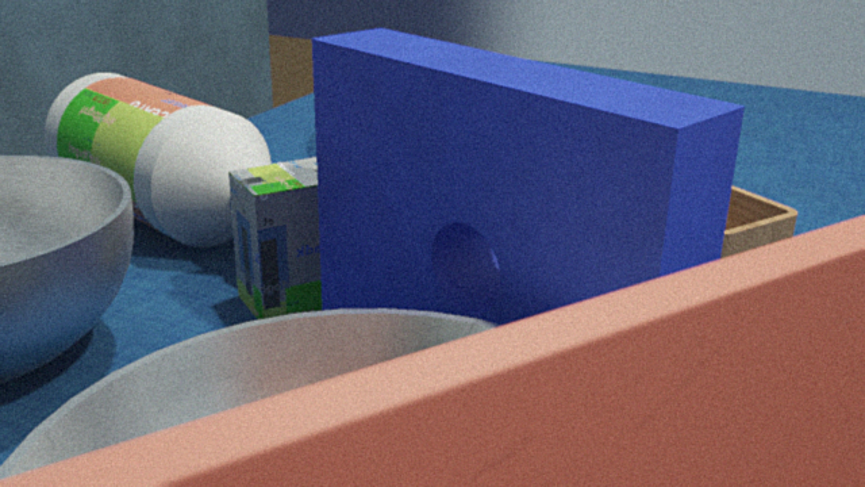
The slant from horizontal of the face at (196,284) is 0 deg.
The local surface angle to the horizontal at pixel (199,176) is 64 deg.
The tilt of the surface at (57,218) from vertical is 19 deg.
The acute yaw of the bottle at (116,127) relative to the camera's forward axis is 46 deg.
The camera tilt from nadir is 66 deg.
